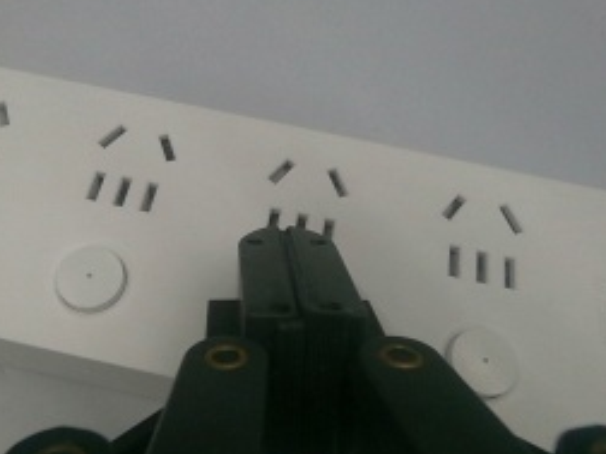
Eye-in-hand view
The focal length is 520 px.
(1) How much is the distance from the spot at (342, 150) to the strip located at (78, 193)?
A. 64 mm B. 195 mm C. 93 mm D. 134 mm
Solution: A
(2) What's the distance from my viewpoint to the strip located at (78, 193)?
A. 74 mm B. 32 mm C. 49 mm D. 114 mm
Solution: D
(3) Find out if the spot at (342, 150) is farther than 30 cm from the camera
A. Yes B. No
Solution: B
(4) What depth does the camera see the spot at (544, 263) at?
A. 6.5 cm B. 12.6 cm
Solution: B
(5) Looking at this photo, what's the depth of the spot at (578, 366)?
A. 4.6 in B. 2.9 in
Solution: A
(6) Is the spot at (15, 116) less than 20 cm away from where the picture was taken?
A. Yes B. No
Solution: A
